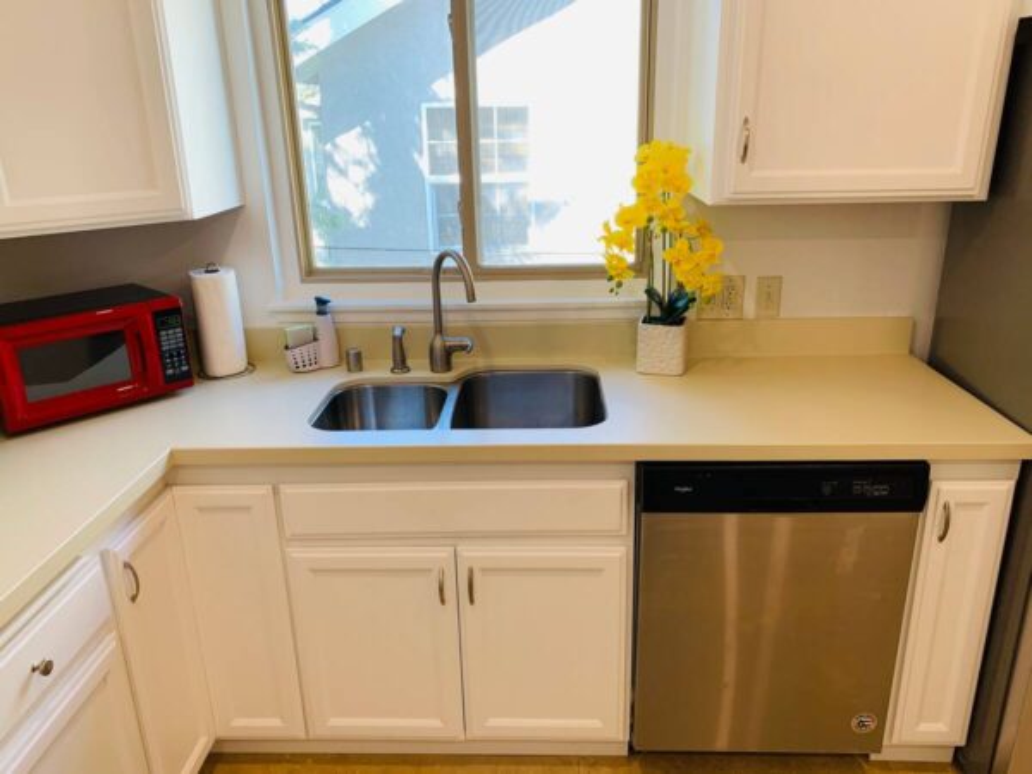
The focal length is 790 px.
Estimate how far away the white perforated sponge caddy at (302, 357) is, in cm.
212.9
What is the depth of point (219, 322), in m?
2.06
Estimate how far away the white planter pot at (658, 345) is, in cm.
203.1
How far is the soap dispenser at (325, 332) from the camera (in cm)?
214.5
